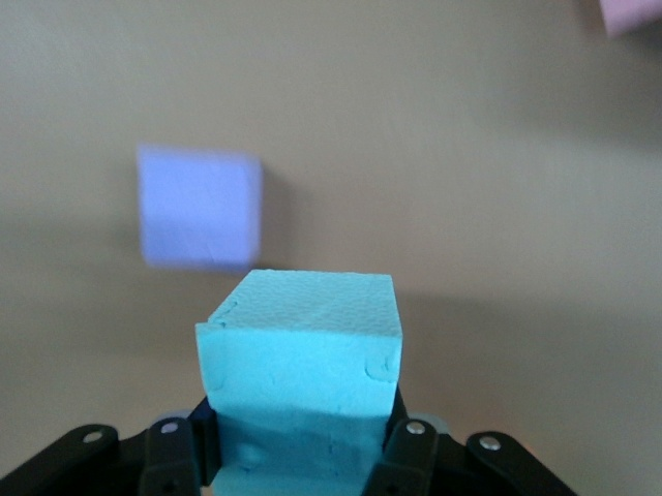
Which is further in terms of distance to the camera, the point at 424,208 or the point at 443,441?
the point at 424,208

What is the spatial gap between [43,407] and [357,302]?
29.2 cm

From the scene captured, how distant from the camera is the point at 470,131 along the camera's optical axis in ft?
0.905

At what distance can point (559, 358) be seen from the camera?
0.311 meters

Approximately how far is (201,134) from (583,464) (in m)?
0.394

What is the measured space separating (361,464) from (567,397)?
0.271 meters

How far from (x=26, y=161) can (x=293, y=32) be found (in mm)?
195

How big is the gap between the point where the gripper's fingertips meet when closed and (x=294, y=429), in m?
0.049

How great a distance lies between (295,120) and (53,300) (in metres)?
0.211

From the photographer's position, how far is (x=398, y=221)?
0.932 ft

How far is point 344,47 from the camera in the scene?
0.261 meters

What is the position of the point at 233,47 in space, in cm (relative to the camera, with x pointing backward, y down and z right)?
(-25.7, -13.3, -6.5)

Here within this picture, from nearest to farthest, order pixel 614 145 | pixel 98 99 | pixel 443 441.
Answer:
1. pixel 443 441
2. pixel 98 99
3. pixel 614 145

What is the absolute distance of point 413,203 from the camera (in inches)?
11.12

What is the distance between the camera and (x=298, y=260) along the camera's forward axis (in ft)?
0.935

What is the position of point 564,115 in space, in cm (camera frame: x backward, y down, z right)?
(-27.7, -9.6, 16.1)

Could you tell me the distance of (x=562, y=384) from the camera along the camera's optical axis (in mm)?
315

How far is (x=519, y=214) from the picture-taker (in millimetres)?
288

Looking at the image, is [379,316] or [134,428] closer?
[379,316]

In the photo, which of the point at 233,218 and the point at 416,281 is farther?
the point at 416,281

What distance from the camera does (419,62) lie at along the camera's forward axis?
266mm

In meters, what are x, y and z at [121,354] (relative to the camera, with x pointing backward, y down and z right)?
(-0.290, 0.075, -0.155)

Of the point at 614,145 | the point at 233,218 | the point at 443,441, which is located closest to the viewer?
the point at 443,441

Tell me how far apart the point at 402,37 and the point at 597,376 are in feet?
0.970

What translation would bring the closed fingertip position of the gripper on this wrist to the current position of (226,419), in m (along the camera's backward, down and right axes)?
(0.047, -0.013, -0.021)

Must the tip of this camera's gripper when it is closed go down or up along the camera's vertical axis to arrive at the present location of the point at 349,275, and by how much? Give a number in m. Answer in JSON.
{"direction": "up", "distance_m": 0.053}

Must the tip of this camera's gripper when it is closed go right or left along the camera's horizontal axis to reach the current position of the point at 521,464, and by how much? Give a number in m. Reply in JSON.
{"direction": "right", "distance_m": 0.057}
